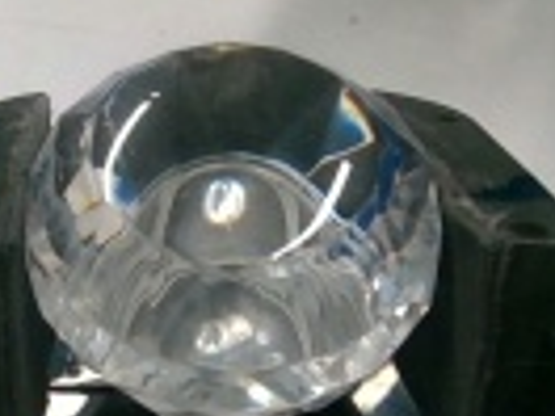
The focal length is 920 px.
The distance from the camera to the spot at pixel (296, 233) is eight centimetres.
Judging by eye, the spot at pixel (388, 224) is eight centimetres from the camera.
From the lens, the spot at pixel (283, 157) is about eight centimetres away.
Of the pair the spot at pixel (136, 275) and the spot at pixel (422, 86), the one farther out is the spot at pixel (422, 86).
The spot at pixel (552, 376) sits eight centimetres from the camera.
In this image, the depth of the spot at pixel (18, 208) is roughly eight centimetres.
The distance from the spot at pixel (18, 208) to the spot at pixel (388, 224) is three centimetres.
